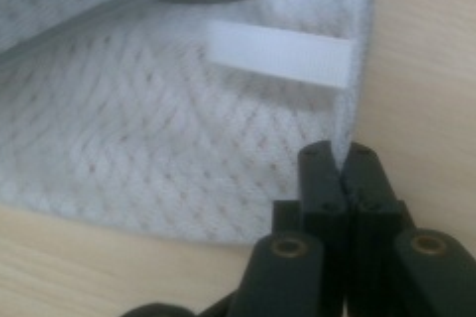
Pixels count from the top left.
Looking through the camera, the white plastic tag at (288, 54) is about 13 cm away.
